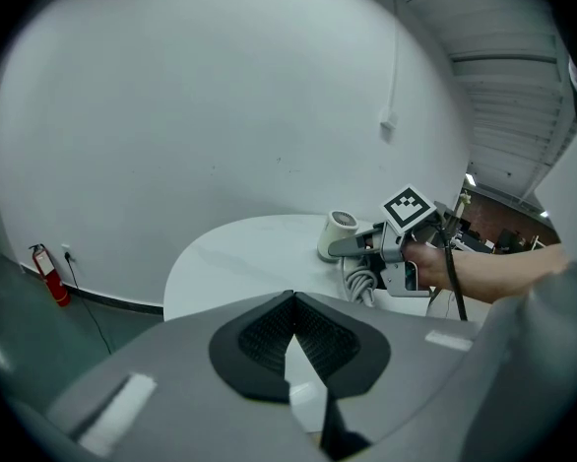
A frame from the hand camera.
> How far are the spot at pixel (368,110) and the dryer at (341,233) from each other?
72.7 centimeters
> Seen from the camera, which is farther off, the dryer at (341,233) or the spot at pixel (158,197)?
The spot at pixel (158,197)
> Give me the depth of the spot at pixel (194,265).
27.0 centimeters
> How much distance lies between the spot at pixel (232,291) and the spot at pixel (158,197), point to point?
55.1 centimeters
> camera to the spot at pixel (368,110) distance pls
56.1 centimeters
> If you stretched a string from the spot at pixel (215,103) straight to the spot at pixel (187,140), how long would it be?
16.9 centimeters
> Need depth of the spot at pixel (232,291) from the camera.
24.4 centimeters
> The spot at pixel (215,103) is how far from the camera?
40.2 centimeters
